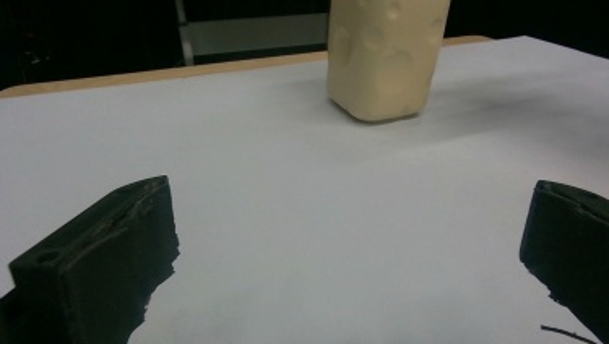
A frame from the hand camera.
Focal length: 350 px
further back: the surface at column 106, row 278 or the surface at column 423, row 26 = The surface at column 423, row 26
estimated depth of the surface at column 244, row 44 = 176.3 cm
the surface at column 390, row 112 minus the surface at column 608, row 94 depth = -8.3 cm
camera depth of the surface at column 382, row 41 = 28.2 cm
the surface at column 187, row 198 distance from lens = 23.7 cm
